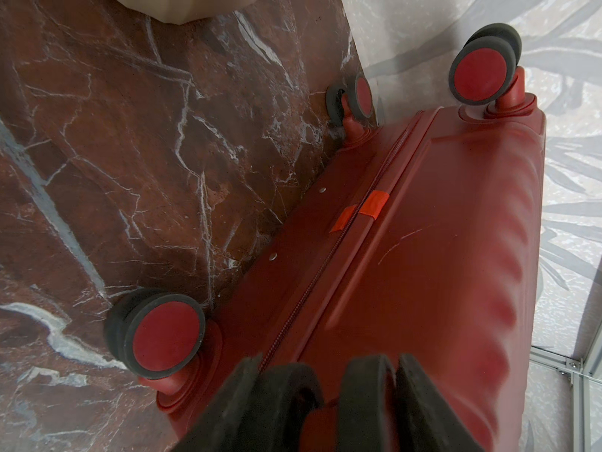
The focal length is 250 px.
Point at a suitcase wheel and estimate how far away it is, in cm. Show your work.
Position in the image: (154, 328)
Edges: (107, 315), (198, 348)
Apparent size = √((198 - 107)² + (348 - 315)²) = 97 px
Actual size ≈ 7.1 cm
Depth = focal length · actual size / apparent size = 250 · 7.1 / 97 = 18.3 cm
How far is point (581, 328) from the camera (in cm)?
61.0
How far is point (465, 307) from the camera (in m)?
0.15
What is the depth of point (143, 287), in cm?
21.2
